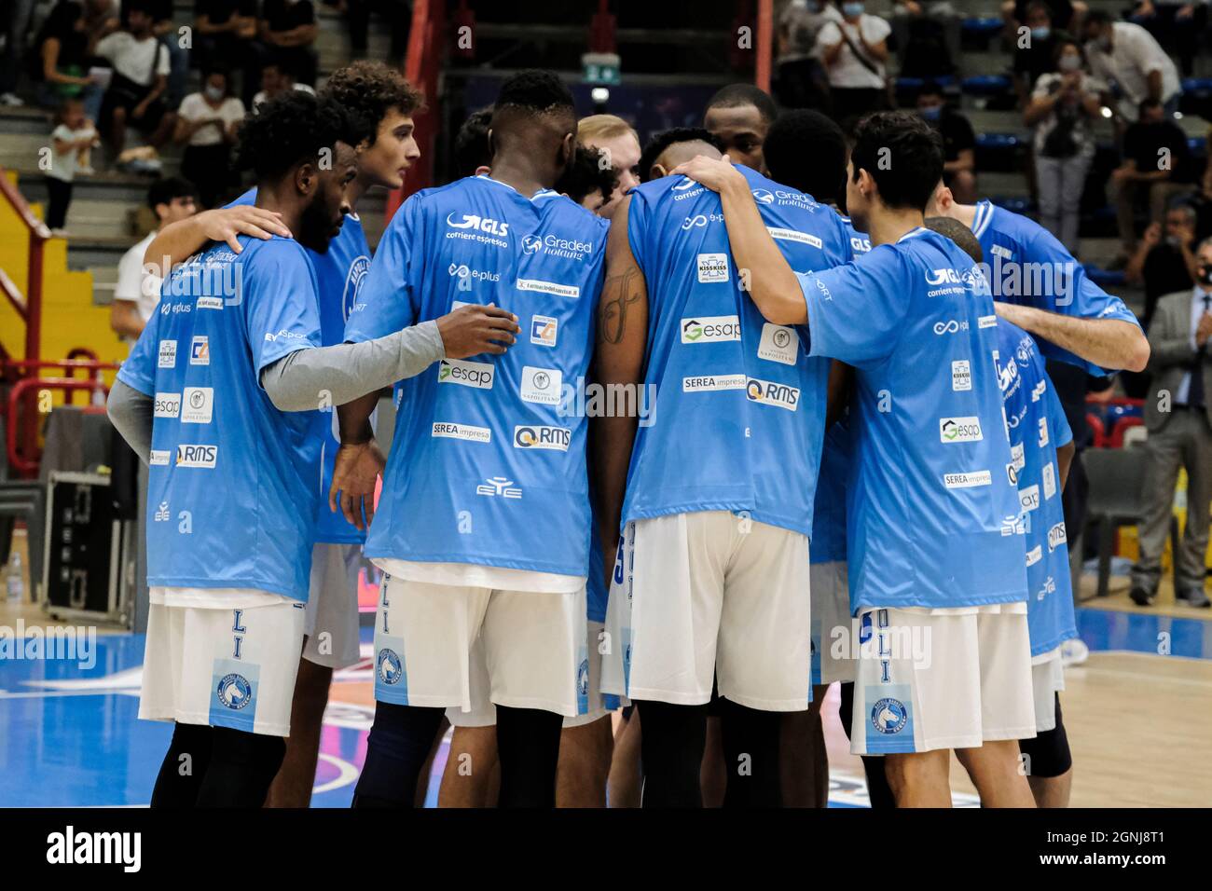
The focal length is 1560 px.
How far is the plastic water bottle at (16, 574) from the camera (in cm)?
975.8
